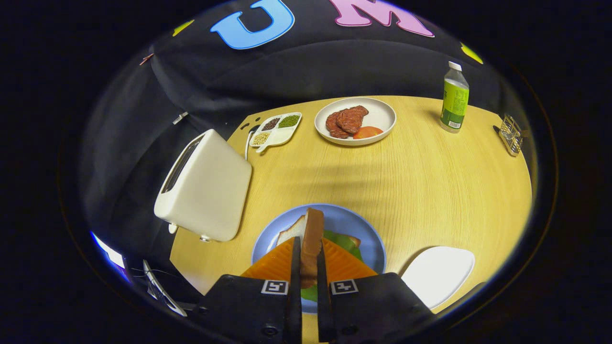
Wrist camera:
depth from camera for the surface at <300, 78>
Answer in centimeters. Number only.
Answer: 45.2
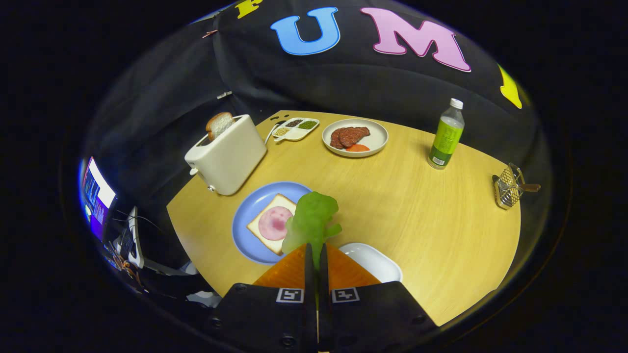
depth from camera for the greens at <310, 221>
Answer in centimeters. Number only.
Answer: 16.6
